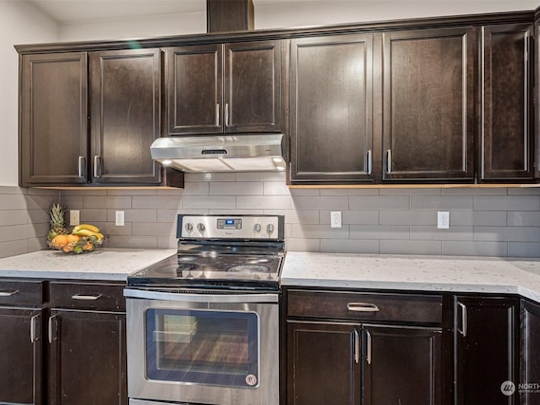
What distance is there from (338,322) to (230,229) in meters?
0.96

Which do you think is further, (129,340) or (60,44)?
(60,44)

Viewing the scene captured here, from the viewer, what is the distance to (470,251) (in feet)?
6.87

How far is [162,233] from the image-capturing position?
7.75 ft

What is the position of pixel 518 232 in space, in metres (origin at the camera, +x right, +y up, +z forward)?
(1.55, -0.19, 2.05)

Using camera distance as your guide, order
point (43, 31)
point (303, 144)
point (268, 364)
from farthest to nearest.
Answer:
point (43, 31) > point (303, 144) > point (268, 364)

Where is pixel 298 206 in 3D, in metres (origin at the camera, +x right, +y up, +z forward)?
(0.19, -0.03, 2.24)

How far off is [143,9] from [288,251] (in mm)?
2018

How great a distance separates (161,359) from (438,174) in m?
1.76

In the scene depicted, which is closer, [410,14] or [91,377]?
[91,377]

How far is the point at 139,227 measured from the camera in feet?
7.80

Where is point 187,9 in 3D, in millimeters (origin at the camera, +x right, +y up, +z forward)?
(-596, 1389, 2347)

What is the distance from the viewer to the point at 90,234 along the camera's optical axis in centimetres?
218

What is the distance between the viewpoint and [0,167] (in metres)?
2.01

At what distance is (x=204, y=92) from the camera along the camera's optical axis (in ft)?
6.54

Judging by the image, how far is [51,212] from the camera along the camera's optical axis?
2361mm

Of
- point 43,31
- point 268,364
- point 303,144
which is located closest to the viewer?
point 268,364

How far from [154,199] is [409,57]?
6.17 ft

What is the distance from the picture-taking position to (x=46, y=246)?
2324 mm

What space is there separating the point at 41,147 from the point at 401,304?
2.34 metres

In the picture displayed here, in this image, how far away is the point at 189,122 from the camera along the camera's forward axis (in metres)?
2.00

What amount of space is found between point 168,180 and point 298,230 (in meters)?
0.92

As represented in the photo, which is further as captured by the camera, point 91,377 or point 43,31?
point 43,31
